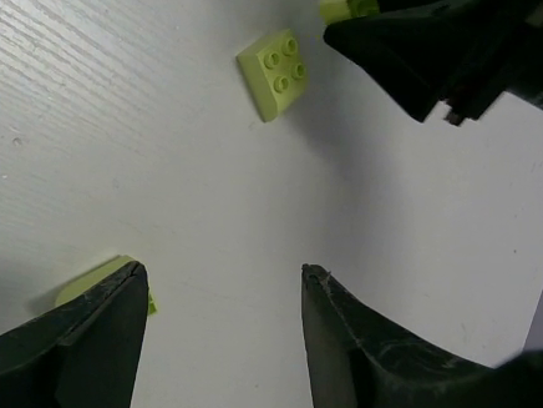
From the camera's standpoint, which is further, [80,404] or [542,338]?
[542,338]

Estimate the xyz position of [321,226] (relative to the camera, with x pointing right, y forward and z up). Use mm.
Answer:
(38, 380, -17)

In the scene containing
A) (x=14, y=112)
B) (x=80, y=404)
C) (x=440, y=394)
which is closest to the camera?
(x=440, y=394)

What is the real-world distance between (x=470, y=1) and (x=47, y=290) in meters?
0.246

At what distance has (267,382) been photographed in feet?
1.211

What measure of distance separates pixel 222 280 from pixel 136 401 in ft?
0.300

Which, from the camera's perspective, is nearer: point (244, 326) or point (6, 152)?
point (6, 152)

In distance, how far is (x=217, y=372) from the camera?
1.088 ft

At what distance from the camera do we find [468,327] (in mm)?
603

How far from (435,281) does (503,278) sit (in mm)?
182

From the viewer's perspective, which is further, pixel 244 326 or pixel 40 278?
pixel 244 326

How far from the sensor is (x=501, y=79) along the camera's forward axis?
246 millimetres

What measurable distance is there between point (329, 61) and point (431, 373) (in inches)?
12.32

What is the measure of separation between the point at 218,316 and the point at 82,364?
0.242 m

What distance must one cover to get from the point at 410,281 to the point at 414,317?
0.046 meters

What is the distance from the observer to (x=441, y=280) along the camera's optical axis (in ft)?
1.744

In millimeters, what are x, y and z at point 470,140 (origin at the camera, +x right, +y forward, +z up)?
(204, 519, 65)

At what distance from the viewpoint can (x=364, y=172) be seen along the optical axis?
0.405m

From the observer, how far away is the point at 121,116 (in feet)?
0.831

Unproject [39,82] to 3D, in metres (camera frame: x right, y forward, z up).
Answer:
(-0.109, 0.223, 0.056)

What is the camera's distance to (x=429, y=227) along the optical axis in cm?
49.4

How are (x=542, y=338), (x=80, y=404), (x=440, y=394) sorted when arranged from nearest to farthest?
(x=440, y=394), (x=80, y=404), (x=542, y=338)

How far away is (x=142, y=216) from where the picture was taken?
27.2 centimetres
